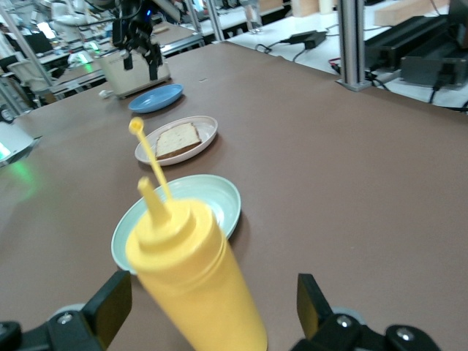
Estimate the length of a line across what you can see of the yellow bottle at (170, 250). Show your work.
Real size ≈ 5.3 cm
Opposite edges: (135, 270), (218, 224)
Size in the image = √((218 - 135)² + (270 - 224)²) = 95 px
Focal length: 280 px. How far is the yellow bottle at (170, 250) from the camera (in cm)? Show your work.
Depth = focal length × real size / size in the image = 280 × 5.3 / 95 = 15.6 cm
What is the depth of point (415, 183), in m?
0.378
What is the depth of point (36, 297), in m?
0.398
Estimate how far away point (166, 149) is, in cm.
63.0
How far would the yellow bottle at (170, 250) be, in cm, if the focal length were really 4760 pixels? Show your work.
Depth = focal length × real size / size in the image = 4760 × 5.3 / 95 = 265.6 cm
